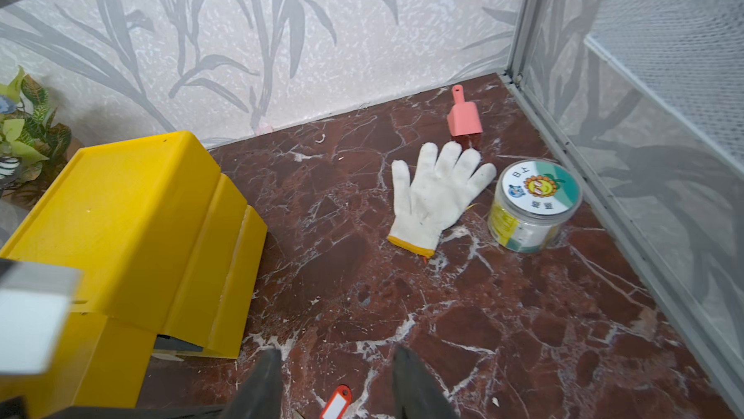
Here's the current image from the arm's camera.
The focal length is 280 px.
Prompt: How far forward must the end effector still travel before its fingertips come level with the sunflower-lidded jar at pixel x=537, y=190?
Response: Along the gripper's pointing direction, the sunflower-lidded jar at pixel x=537, y=190 lies ahead of the fingertips by 9.5 in.

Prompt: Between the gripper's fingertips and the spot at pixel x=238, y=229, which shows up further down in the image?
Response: The gripper's fingertips are further down in the image.

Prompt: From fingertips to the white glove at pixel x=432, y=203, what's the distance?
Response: Measured at the fingertips, my distance to the white glove at pixel x=432, y=203 is 15.4 in.

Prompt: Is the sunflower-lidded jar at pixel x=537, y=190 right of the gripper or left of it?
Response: Horizontally, the sunflower-lidded jar at pixel x=537, y=190 is offset from the gripper to the right.

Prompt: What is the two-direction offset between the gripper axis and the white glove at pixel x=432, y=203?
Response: The in-plane displacement from the gripper axis to the white glove at pixel x=432, y=203 amounts to 6.0 in to the right and 4.6 in down.

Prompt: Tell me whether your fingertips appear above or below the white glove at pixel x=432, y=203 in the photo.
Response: In the photo, the fingertips are below the white glove at pixel x=432, y=203.

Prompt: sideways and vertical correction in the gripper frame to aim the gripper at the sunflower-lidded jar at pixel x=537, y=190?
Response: To center the sunflower-lidded jar at pixel x=537, y=190 on the tool axis, the gripper moves 9.4 in to the right and 2.0 in down.

